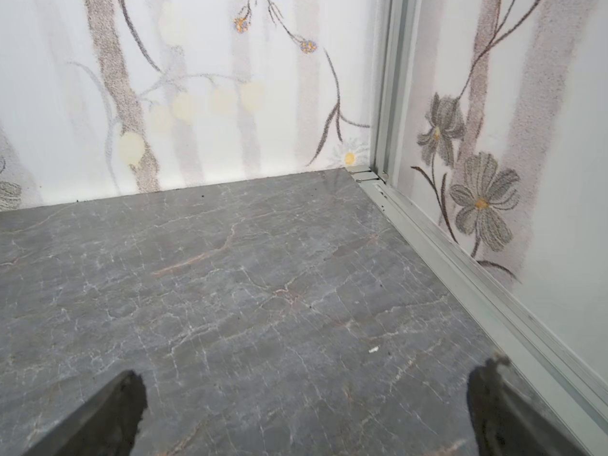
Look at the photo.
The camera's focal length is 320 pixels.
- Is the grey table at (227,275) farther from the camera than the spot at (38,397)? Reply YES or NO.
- YES
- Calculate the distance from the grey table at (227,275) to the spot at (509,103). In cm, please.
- 32.3 cm
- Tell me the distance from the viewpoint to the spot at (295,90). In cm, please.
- 46.5 cm
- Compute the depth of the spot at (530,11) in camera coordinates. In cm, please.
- 28.3 cm
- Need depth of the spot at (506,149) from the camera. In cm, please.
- 33.1 cm
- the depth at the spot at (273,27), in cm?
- 42.4 cm
